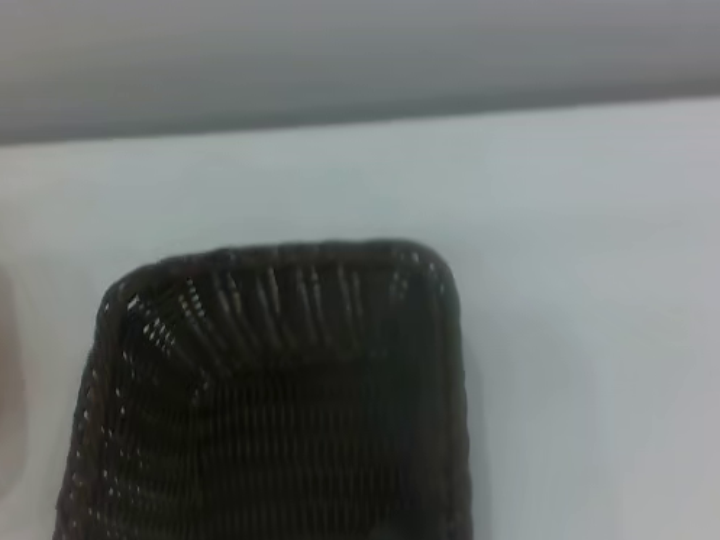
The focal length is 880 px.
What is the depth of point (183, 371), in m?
0.550
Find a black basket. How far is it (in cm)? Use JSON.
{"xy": [271, 423], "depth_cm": 54.2}
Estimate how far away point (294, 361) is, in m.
0.560
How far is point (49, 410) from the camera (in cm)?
58.8
